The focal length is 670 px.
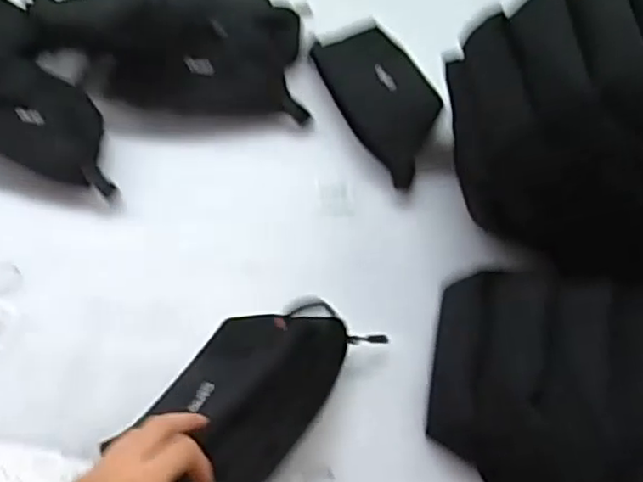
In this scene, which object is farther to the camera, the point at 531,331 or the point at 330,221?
the point at 330,221

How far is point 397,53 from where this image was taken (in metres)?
0.721

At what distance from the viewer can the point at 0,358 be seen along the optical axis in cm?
58.9

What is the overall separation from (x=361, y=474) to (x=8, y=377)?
0.321 metres

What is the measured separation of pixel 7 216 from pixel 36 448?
226 mm

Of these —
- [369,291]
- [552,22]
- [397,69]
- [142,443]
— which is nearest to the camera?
[142,443]

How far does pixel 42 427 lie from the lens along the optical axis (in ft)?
1.882

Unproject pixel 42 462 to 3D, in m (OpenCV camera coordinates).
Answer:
(-0.229, 0.182, 0.544)

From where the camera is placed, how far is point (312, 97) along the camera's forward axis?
28.87 inches

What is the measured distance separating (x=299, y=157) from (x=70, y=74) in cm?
27.2

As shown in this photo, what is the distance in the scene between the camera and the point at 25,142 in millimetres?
661

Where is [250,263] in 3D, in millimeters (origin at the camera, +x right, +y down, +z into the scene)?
(-71, 22, 658)

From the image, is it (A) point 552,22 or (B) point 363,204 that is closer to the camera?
(A) point 552,22

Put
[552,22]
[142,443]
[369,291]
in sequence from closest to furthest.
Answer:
[142,443]
[552,22]
[369,291]

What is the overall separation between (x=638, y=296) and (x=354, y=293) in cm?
24.8

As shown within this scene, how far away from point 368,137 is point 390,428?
29.9 cm

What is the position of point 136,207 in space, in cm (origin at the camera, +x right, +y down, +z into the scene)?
(-18.5, -3.4, 66.3)

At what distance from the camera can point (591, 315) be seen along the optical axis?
1.833ft

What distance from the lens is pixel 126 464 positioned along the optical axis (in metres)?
0.398

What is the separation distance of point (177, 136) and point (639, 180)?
1.440 ft

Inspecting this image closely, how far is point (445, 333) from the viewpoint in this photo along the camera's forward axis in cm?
60.7

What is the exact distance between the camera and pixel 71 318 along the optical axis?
0.615 metres

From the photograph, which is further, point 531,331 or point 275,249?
point 275,249
